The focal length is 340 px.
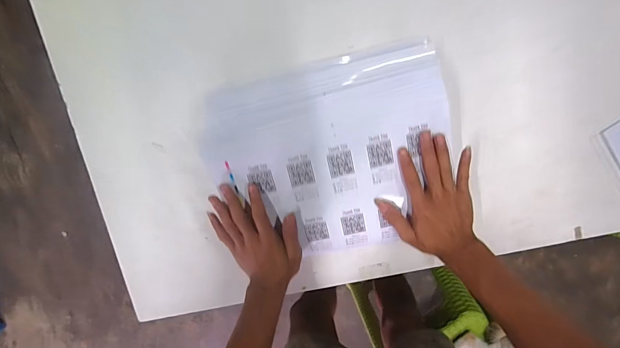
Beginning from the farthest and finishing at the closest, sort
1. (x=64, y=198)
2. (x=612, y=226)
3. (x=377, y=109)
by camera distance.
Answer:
(x=64, y=198)
(x=612, y=226)
(x=377, y=109)

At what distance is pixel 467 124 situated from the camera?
0.504 meters

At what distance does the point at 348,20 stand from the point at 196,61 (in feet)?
0.779

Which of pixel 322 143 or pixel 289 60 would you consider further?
pixel 289 60

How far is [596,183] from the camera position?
518 mm

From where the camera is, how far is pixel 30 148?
1.189 m

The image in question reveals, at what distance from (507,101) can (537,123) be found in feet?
0.193

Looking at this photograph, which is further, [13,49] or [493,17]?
[13,49]

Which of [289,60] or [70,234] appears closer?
[289,60]

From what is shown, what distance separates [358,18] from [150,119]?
35.3 cm

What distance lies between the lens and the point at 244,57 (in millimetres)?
514

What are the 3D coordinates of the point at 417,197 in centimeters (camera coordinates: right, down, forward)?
(14.4, 3.2, 44.9)

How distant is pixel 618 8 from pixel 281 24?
0.500 m

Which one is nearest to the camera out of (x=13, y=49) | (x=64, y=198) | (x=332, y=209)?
(x=332, y=209)

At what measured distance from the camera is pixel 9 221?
48.17 inches

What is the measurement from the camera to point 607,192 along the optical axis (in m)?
0.520

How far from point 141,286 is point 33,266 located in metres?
1.042

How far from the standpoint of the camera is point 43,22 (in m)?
0.479

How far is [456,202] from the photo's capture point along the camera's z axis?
450 millimetres

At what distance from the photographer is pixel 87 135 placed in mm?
518

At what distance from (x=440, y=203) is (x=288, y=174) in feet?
0.673

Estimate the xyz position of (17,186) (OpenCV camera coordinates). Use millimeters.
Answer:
(-1052, 44, 1204)

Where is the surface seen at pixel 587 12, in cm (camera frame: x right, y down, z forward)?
(41.1, -23.9, 49.6)
